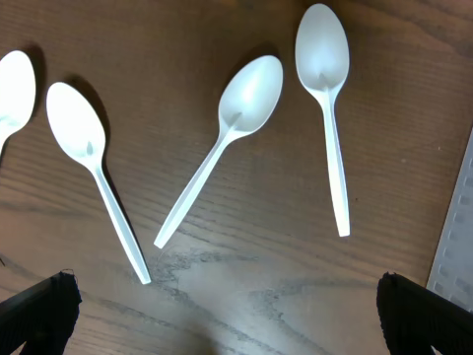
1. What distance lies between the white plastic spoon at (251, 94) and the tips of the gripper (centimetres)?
16.4
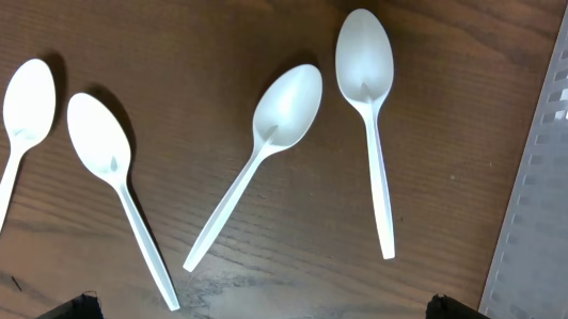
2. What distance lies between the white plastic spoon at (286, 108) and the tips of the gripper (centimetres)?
16.3
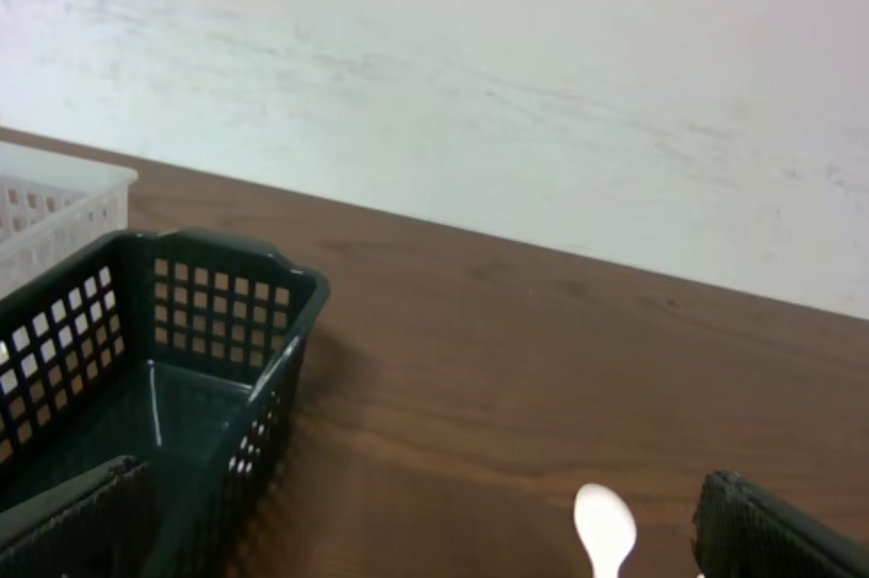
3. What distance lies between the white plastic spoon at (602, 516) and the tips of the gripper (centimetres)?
26.3
